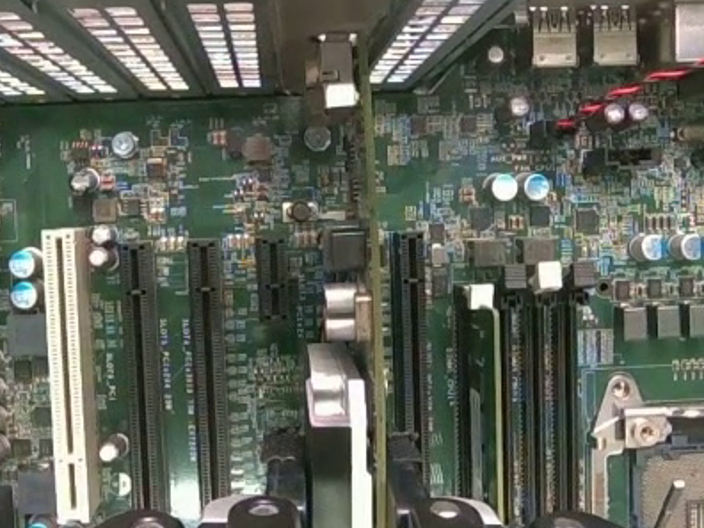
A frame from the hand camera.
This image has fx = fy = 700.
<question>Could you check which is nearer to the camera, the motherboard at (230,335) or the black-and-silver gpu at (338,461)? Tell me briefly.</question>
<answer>The black-and-silver gpu is closest.</answer>
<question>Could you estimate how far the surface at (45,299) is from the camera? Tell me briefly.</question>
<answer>8.0 in, roughly.</answer>
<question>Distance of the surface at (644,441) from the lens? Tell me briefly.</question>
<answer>The camera is 8.8 in from the surface at (644,441).</answer>
